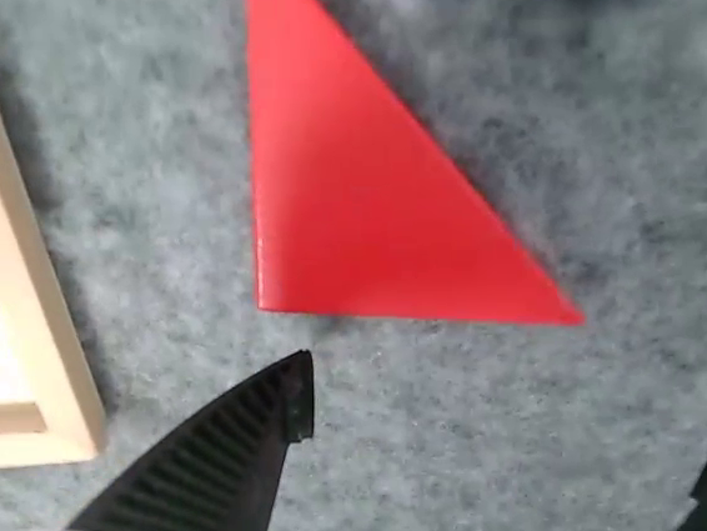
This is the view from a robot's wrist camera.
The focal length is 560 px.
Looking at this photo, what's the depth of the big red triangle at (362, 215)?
Maybe 11.1 cm.
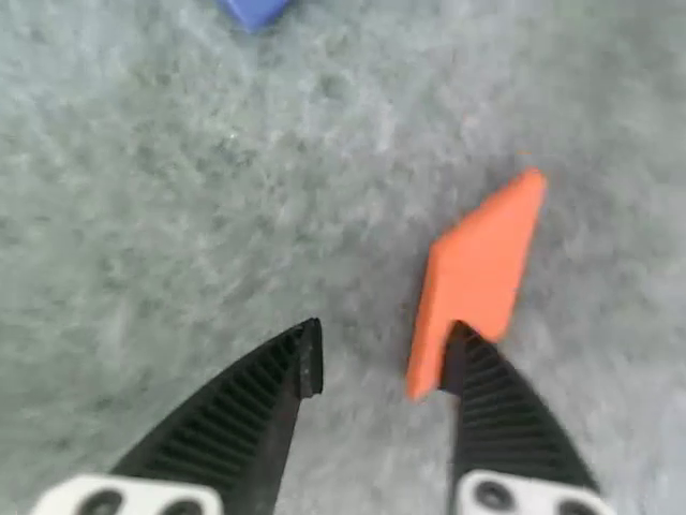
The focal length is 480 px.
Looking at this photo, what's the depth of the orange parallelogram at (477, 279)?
Maybe 13.7 cm.
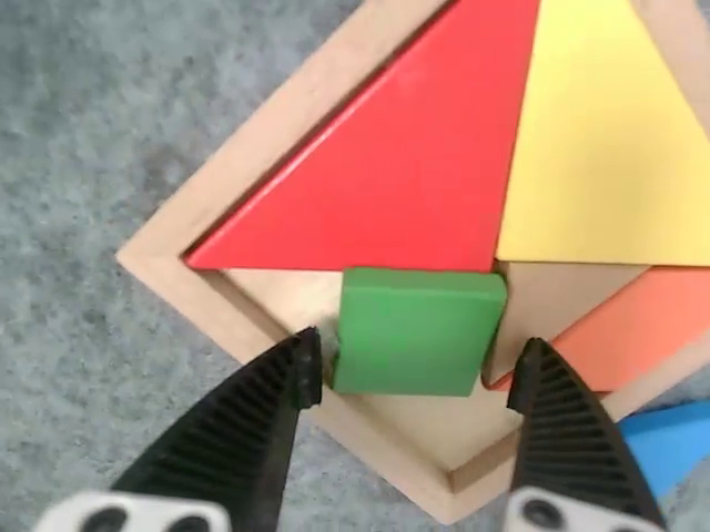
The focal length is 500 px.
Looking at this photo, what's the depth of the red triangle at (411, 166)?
Maybe 10.7 cm.
